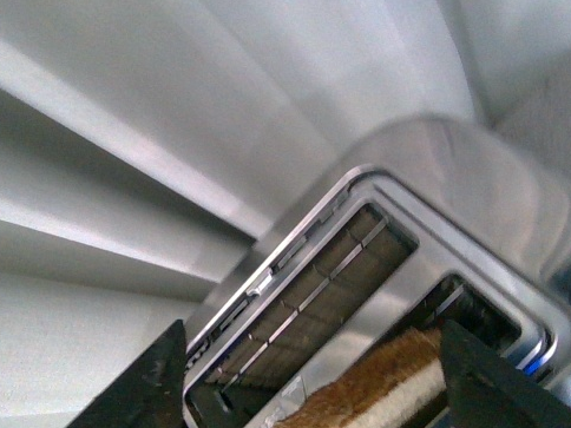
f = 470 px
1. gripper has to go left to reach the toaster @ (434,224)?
No
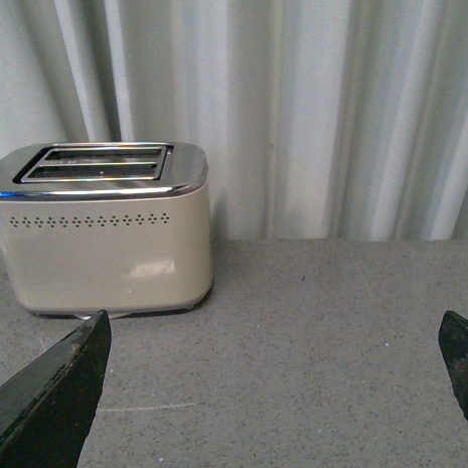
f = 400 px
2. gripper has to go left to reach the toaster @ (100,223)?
Yes
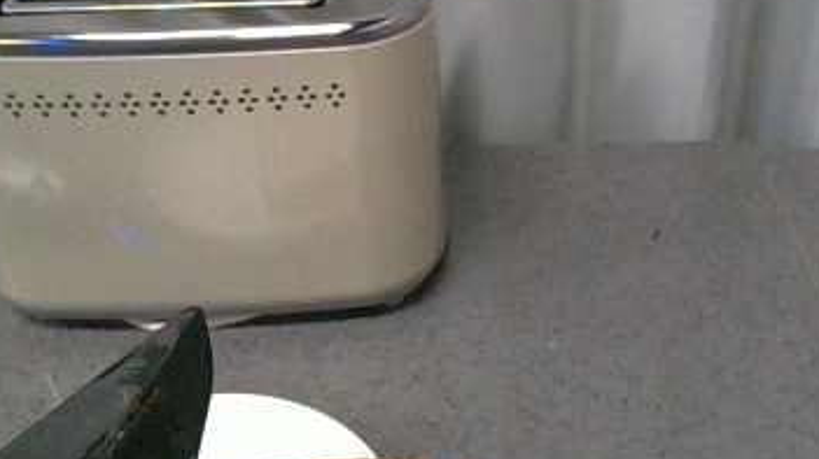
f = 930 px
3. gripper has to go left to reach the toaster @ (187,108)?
Yes
